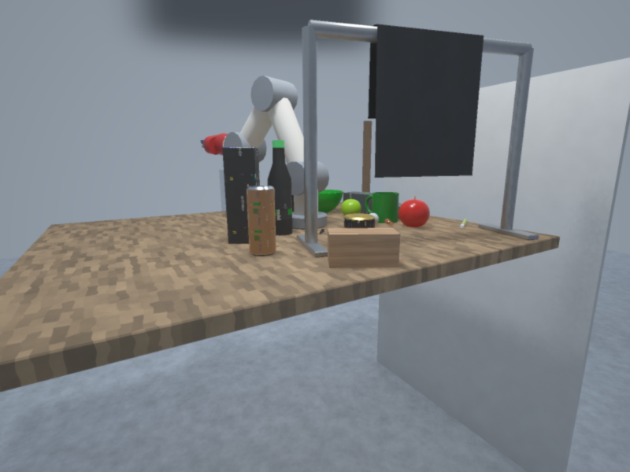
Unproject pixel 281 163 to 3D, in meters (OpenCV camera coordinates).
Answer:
(-0.081, -0.177, 0.826)

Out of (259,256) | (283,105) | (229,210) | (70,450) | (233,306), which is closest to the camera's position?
(233,306)

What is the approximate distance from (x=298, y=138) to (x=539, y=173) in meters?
0.760

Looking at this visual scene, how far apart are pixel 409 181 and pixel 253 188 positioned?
1054 millimetres

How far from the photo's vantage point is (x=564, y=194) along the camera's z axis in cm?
100.9

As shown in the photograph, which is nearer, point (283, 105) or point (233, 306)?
point (233, 306)

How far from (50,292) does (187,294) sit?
0.201m

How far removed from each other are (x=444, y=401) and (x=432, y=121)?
128.3 centimetres

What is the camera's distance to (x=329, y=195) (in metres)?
1.156

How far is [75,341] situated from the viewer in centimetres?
35.2

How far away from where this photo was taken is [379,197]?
0.998m

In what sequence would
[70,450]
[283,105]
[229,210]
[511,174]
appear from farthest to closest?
1. [70,450]
2. [283,105]
3. [511,174]
4. [229,210]

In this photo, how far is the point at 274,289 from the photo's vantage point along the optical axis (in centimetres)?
49.2

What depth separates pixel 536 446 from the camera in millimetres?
1166

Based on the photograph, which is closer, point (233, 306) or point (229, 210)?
point (233, 306)

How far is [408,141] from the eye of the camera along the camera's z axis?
71.6cm

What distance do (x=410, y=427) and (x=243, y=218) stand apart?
1196 mm

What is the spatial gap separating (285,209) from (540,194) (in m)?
0.812

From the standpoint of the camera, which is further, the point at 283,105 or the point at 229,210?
the point at 283,105

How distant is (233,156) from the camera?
726mm

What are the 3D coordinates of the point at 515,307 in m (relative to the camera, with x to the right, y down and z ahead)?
(0.691, 0.249, 1.175)

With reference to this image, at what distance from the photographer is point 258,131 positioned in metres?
1.000

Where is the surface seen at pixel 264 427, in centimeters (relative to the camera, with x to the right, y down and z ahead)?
(-21.1, 79.7, 141.6)
